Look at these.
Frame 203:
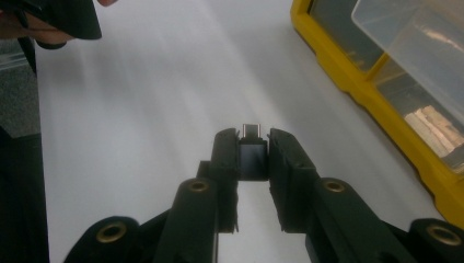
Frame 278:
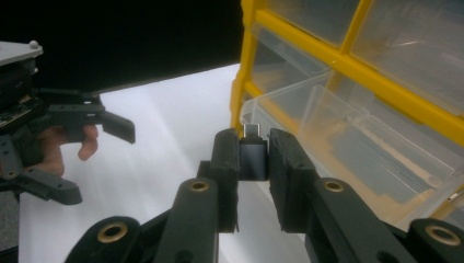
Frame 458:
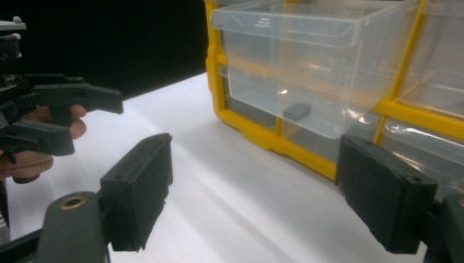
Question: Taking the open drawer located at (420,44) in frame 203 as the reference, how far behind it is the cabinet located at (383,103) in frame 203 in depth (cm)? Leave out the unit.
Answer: 11.9

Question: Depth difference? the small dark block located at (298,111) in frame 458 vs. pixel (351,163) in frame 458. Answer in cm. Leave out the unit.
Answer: 9.7

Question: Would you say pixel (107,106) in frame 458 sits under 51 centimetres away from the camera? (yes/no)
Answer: Yes.

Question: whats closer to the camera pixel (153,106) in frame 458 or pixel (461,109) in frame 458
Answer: pixel (461,109) in frame 458

